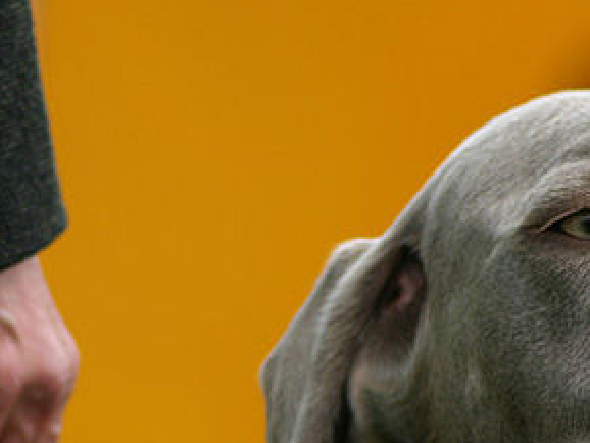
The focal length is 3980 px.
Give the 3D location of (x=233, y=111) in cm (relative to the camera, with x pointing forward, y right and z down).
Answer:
(1423, -22, -39)

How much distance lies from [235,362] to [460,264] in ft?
30.4

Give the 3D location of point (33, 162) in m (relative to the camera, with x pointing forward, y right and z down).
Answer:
(4.51, -0.30, -0.07)

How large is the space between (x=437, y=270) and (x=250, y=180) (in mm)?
9072

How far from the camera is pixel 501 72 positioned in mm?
14107

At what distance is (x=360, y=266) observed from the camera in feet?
17.5

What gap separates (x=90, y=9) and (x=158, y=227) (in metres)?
0.82

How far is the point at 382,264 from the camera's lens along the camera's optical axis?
5367 millimetres

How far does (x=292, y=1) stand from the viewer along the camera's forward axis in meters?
14.1

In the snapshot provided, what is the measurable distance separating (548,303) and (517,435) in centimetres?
19

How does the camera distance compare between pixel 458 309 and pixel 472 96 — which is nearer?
pixel 458 309

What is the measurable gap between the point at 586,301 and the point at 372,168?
31.1ft

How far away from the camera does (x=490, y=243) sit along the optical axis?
196 inches

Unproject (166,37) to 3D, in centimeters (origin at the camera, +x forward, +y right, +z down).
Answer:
(1422, -46, -65)

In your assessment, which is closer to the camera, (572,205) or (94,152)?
(572,205)

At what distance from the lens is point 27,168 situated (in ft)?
14.7

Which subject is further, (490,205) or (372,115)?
(372,115)

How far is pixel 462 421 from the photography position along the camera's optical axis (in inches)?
198

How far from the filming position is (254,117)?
14255 millimetres

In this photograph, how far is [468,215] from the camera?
16.7 feet

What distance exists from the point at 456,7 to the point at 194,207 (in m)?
1.18
